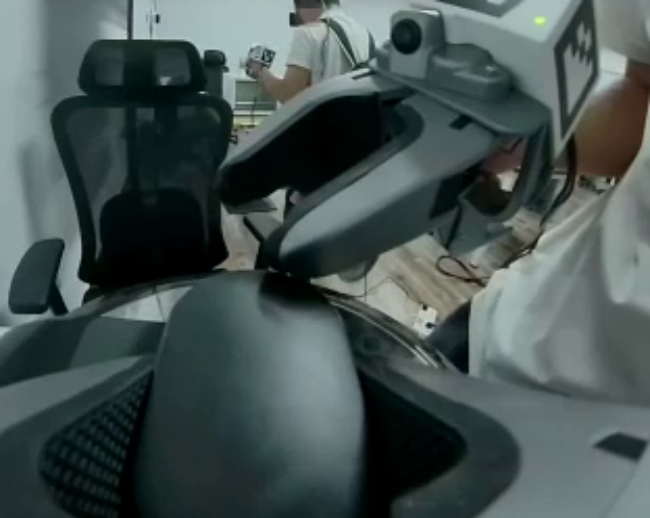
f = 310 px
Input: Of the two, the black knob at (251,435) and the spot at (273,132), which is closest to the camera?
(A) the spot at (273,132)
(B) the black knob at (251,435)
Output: B
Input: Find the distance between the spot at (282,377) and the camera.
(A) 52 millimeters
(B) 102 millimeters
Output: B
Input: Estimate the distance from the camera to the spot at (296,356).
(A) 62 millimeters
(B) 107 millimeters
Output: B
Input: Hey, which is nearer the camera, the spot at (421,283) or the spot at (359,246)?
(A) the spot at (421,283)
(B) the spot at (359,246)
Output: B
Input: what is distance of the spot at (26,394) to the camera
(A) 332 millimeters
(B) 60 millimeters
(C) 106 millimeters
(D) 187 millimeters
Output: B
